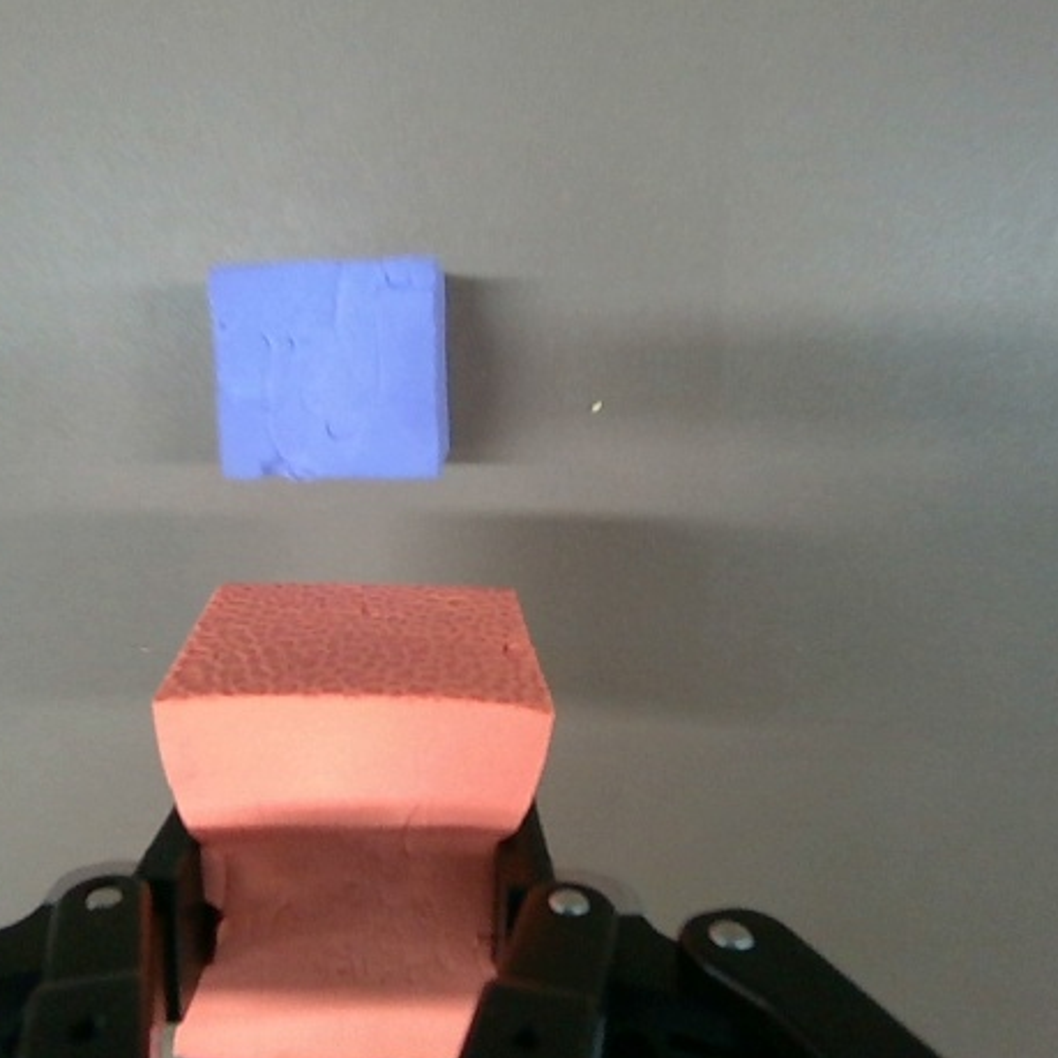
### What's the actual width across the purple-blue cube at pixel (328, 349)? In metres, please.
0.062m

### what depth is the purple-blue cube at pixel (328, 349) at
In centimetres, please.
23.8cm

